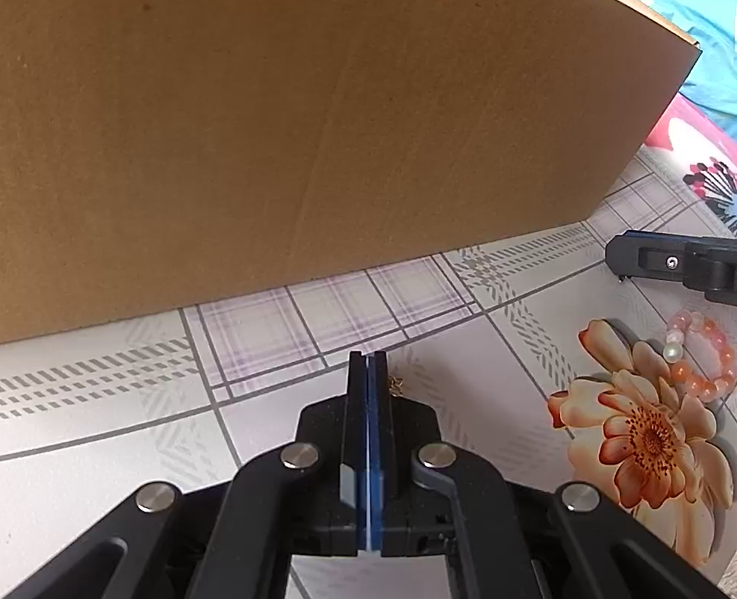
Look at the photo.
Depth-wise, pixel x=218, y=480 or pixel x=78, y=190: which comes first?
Pixel x=78, y=190
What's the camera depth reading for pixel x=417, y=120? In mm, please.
108 mm
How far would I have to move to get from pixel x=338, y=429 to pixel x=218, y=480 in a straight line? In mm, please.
38 mm
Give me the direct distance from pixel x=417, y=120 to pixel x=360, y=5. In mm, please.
39 mm
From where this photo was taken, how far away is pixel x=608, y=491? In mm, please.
132 mm
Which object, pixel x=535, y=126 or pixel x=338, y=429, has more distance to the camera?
Pixel x=535, y=126
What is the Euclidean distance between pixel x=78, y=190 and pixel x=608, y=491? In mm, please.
175 mm
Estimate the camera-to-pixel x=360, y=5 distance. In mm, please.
73 mm
